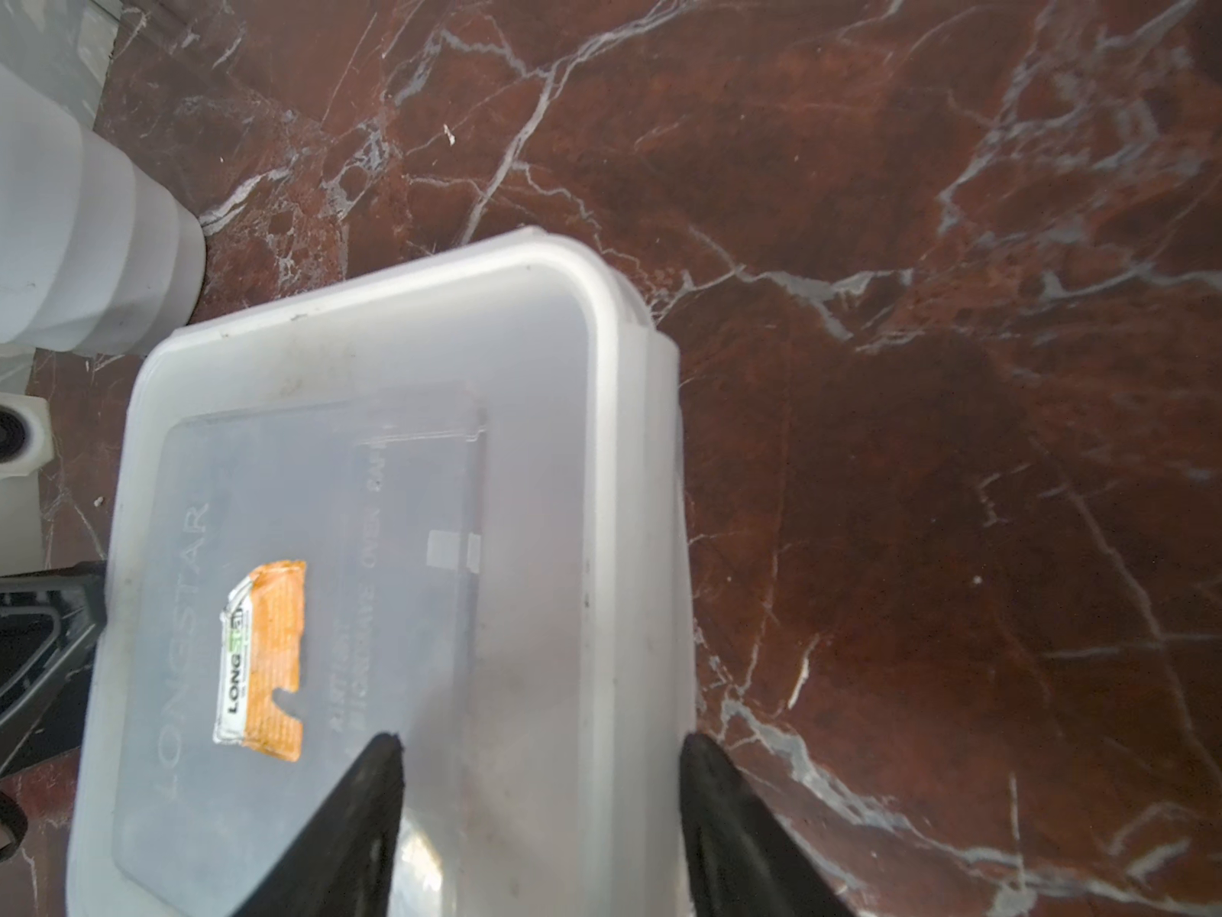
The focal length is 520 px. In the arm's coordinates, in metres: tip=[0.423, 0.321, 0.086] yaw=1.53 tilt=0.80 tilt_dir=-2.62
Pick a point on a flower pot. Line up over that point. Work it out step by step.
Flower pot: pixel (46, 250)
Going straight down, the gripper lands at: (546, 749)
Error right in the image: about -0.254 m
Error up in the image: about 0.163 m
Image right, in the arm's axes = (cos(yaw), sin(yaw)) = (cos(1.53), sin(1.53)) = (0.041, 0.999)
Image up, in the arm's axes = (-sin(yaw), cos(yaw)) = (-0.999, 0.041)
Move = error right * image right + error up * image up = -0.254 * (0.041, 0.999) + 0.163 * (-0.999, 0.041) = (-0.173, -0.247) m
Target = tip + move = (0.423, 0.321) + (-0.173, -0.247) = (0.250, 0.074) m
Length of the move = sqrt((-0.173)^2 + (-0.247)^2) = 0.302 m
Lined up before the move (within 0.02 m)? 0.302 >= 0.02, so no
